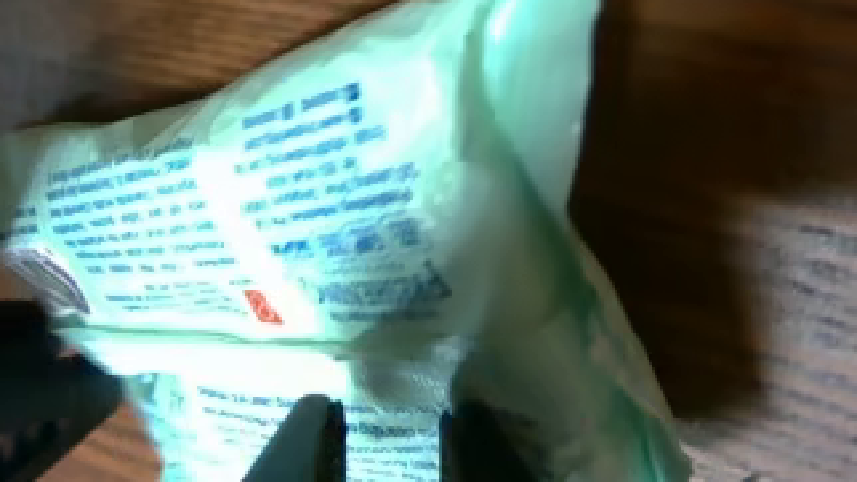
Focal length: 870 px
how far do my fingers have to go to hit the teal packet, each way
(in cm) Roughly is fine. left: 1cm, up: 2cm, forward: 1cm
